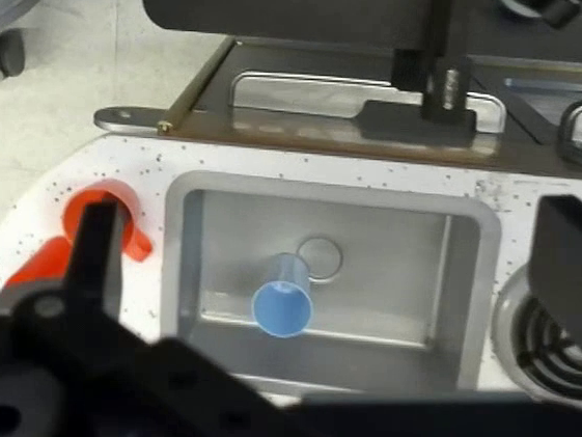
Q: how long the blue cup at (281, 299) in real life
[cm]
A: The actual length of the blue cup at (281, 299) is close to 7.4 cm.
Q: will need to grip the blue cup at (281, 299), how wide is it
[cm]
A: Side to side, the width of the blue cup at (281, 299) is about 4.7 cm.
